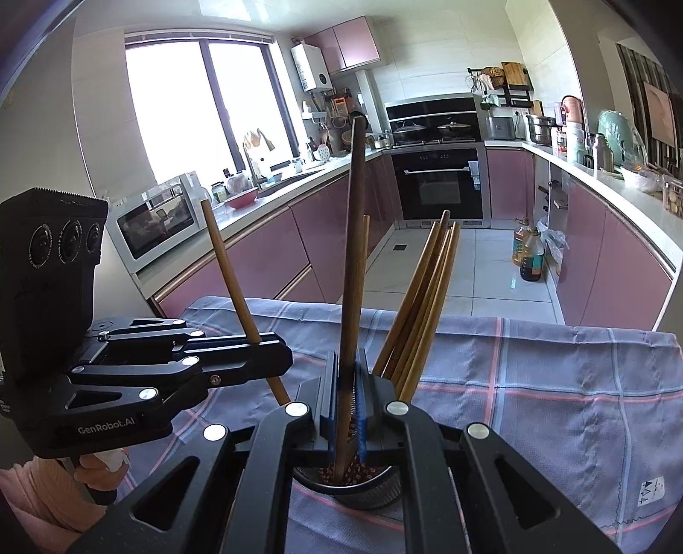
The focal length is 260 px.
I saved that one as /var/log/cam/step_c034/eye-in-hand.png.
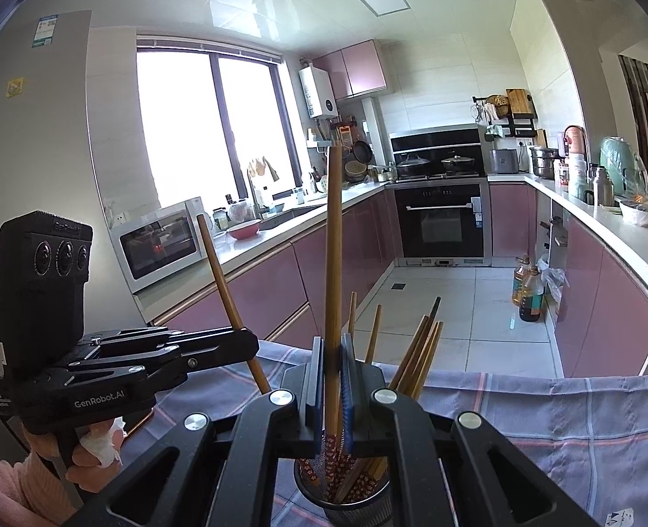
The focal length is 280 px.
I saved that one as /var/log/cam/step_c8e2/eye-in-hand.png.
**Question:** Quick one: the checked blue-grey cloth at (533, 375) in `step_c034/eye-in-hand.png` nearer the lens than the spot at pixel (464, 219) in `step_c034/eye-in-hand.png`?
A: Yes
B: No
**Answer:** A

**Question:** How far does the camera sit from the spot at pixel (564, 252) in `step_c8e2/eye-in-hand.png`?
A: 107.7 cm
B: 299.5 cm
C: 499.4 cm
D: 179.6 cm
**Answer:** A

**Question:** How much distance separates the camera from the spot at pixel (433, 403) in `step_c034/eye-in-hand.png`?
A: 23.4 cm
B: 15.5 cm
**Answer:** A

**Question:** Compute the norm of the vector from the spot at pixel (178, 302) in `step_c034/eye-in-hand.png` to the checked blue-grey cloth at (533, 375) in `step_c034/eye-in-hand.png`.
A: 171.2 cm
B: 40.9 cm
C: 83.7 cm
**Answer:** C

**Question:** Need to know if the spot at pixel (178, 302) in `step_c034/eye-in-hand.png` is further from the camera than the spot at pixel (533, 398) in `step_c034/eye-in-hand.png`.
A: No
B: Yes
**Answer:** B

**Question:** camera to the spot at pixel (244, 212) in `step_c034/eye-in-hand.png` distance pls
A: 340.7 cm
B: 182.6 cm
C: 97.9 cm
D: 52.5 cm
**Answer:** C

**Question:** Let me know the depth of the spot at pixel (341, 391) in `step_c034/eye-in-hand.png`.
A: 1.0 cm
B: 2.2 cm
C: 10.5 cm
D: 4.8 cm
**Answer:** C

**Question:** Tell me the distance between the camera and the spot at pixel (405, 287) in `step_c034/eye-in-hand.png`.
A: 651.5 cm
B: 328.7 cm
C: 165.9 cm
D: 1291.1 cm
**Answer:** C

